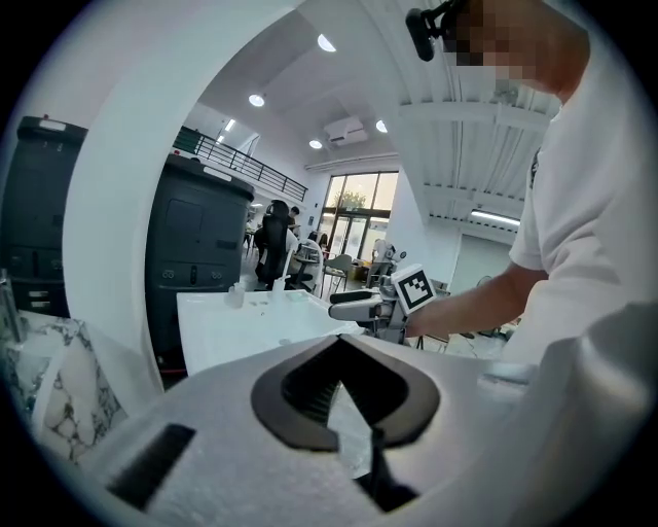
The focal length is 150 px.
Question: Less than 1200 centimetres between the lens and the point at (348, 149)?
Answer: Yes

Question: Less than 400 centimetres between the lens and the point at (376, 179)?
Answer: No

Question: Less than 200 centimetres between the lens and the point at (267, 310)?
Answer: Yes

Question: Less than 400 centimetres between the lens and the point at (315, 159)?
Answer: No

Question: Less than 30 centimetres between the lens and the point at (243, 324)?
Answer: No

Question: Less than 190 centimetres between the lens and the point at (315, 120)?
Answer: No

